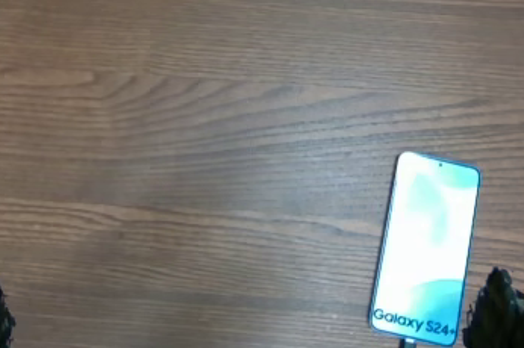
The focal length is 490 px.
Question: How broad is the phone? Answer in a sentence.
Answer: To fit around the phone, the fingers should spread 7.5 cm.

Question: i need the depth for the phone
Answer in a sentence.
Answer: The image puts the phone at a depth of 42.9 cm.

Question: Please tell me how long the phone is. Answer in a sentence.
Answer: At its longest, the phone measures roughly 15.7 cm.

